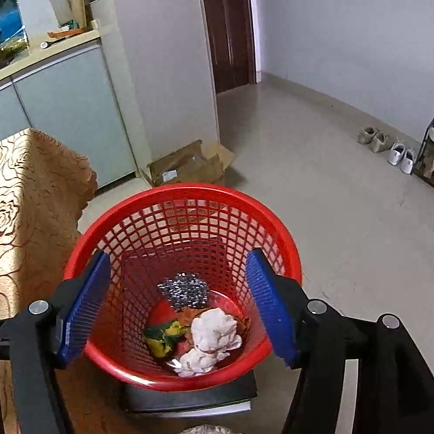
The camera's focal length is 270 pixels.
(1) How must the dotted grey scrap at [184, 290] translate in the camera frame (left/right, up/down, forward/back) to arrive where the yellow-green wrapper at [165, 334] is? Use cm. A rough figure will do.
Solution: left by 2, down by 5 and back by 3
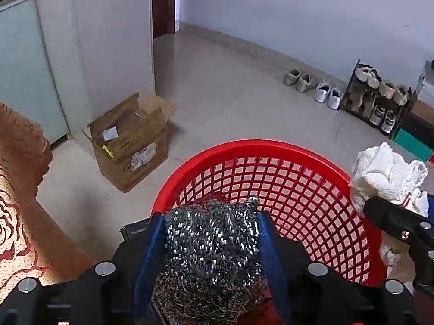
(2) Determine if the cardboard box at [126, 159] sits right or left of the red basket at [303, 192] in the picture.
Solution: left
